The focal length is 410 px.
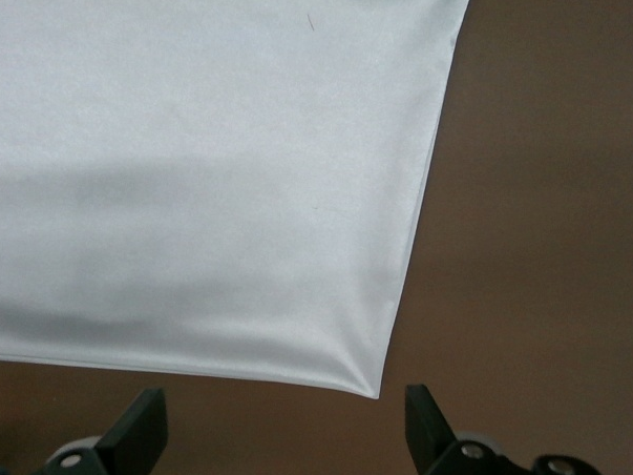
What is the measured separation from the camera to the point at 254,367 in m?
0.34

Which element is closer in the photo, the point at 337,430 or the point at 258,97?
the point at 258,97

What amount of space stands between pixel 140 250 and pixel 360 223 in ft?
0.57

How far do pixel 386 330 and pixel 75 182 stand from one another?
27.2 cm

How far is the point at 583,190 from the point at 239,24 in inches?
12.38

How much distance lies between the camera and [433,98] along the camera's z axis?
1.028 ft

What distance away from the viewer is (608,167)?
0.35 metres

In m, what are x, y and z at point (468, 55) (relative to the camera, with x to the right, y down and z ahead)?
(0.118, -0.141, 0.316)

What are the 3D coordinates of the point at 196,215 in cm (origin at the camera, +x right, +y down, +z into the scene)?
(-9.2, -1.6, 31.0)

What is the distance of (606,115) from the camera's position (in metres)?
0.34

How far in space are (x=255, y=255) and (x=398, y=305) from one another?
0.425 ft

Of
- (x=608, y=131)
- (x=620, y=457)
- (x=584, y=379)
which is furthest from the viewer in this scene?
(x=620, y=457)

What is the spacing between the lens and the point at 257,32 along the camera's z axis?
288mm

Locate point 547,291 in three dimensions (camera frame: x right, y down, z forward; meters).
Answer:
(0.212, 0.050, 0.371)

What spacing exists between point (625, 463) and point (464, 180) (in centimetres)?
36.6

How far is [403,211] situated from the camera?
0.33 m

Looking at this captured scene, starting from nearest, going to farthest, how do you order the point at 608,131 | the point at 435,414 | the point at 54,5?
the point at 435,414, the point at 54,5, the point at 608,131

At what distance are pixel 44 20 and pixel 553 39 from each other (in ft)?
1.22

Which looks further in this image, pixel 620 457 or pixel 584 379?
pixel 620 457

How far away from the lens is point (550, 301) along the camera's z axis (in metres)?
0.37

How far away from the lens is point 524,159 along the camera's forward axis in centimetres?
34.1

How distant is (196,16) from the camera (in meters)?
0.28

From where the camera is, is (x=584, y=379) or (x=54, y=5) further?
(x=584, y=379)
